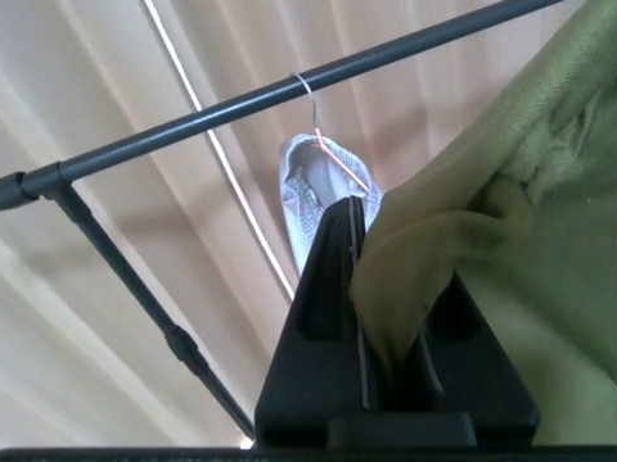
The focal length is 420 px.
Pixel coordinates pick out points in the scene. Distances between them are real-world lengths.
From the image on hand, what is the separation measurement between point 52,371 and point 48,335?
10.8 cm

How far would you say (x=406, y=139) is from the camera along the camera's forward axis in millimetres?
748

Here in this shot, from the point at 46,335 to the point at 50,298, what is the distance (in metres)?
0.098

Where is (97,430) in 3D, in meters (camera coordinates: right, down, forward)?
(-0.503, 0.479, 1.027)

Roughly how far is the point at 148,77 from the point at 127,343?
54.6 cm

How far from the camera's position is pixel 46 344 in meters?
0.850

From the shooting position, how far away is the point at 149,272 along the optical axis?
2.647 feet

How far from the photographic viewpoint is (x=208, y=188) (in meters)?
0.730

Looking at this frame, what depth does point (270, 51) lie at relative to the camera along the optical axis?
631 millimetres

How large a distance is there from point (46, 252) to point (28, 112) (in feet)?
0.783

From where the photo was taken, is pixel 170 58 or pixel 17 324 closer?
pixel 170 58

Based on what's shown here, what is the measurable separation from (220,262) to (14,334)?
0.406 m

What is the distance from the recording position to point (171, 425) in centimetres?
107.7

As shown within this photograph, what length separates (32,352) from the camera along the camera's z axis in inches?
33.59

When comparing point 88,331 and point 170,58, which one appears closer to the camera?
point 170,58

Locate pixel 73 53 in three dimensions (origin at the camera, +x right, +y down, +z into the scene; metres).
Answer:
(-0.318, -0.243, 0.588)

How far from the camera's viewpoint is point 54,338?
33.33 inches

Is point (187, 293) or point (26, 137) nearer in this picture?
point (26, 137)

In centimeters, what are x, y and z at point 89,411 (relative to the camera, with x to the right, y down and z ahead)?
(-50.0, 41.4, 98.5)

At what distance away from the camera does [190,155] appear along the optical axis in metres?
0.690

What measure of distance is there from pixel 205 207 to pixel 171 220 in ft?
0.205
